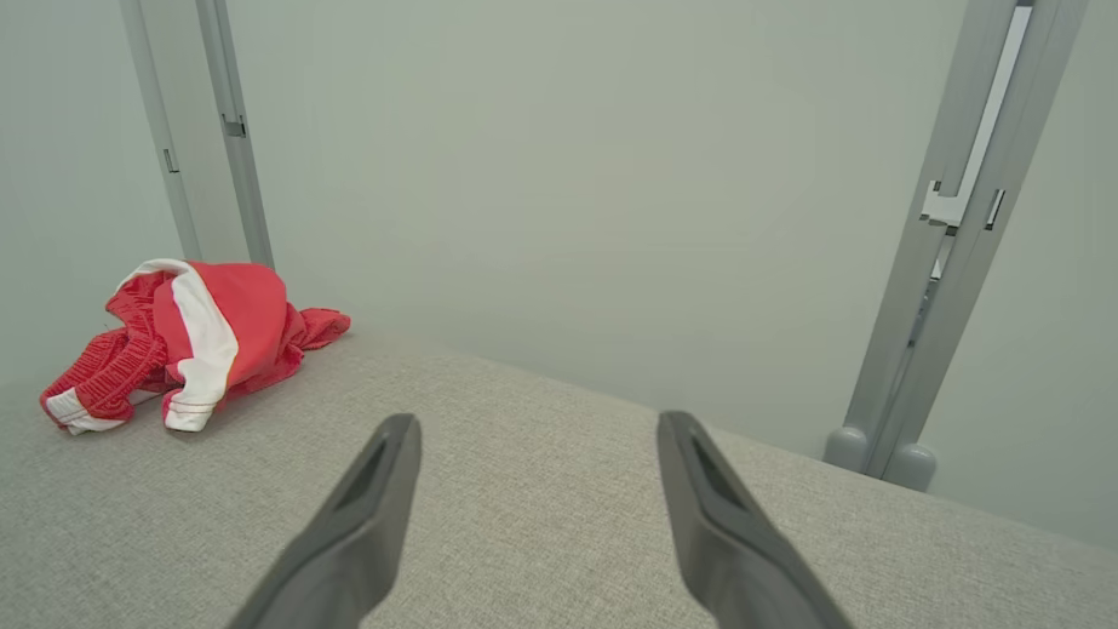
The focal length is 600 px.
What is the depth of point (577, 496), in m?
0.326
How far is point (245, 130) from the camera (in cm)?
94.5
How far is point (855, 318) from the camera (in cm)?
58.3
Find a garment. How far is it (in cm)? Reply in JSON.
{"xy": [212, 337], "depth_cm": 44.2}
